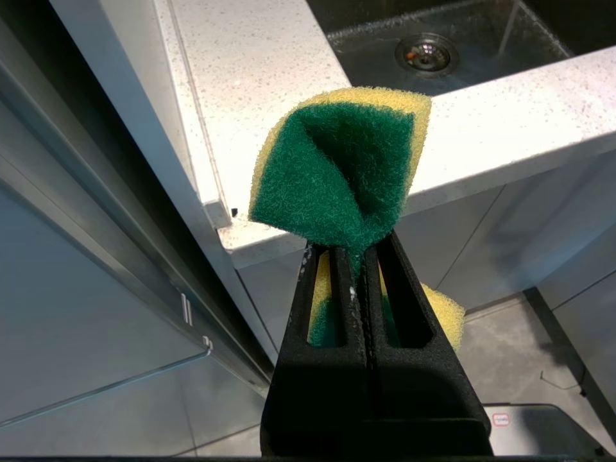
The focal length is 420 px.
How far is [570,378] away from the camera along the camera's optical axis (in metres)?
1.005

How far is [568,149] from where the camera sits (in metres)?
0.398

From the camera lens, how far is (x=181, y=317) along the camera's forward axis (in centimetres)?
37.2

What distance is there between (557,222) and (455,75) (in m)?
0.317

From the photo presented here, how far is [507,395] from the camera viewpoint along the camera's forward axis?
39.46 inches

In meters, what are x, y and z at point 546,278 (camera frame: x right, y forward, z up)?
(0.606, 1.042, -0.121)

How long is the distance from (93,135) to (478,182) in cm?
32.1

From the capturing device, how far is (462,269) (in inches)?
27.45

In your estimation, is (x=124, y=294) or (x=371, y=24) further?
(x=371, y=24)

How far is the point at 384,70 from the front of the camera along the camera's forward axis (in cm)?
77.5

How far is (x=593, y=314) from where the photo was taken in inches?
37.09

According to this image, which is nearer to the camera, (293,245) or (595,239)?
(293,245)

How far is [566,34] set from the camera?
74.0 cm

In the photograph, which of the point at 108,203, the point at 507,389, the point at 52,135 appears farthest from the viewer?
the point at 507,389

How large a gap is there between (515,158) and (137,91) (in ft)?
1.069

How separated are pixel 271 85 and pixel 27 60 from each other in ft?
0.881

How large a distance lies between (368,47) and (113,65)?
690 millimetres

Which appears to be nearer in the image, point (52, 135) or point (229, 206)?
point (52, 135)

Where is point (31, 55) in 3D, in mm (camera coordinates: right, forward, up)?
(-125, 189, 80)

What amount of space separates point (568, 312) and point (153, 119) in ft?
3.654

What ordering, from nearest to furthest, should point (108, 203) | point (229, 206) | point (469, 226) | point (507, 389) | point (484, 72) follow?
1. point (108, 203)
2. point (229, 206)
3. point (469, 226)
4. point (484, 72)
5. point (507, 389)

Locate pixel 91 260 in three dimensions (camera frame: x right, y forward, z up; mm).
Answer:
(-131, 253, -18)

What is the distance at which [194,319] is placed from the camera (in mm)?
400
